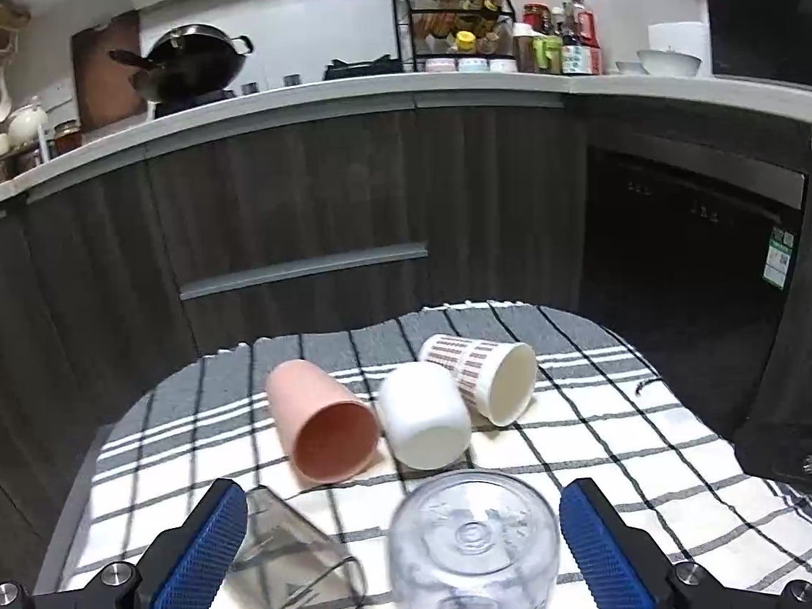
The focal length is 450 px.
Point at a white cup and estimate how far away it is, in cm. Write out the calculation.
Location: (424, 415)
Opposite edges: (383, 429), (464, 402)
Size in the image = sqrt((464 - 383)^2 + (429 - 402)^2) = 85 px
Actual size ≈ 6.4 cm
Distance from the camera = focal length * actual size / size in the image = 450 * 6.4 / 85 = 33.9 cm
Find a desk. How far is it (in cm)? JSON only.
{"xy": [661, 451], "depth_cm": 32.9}
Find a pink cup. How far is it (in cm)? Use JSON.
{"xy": [325, 430], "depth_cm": 35.5}
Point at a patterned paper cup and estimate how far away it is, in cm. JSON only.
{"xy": [484, 376], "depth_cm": 35.4}
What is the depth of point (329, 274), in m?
0.998
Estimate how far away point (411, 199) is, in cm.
94.7
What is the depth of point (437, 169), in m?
0.918
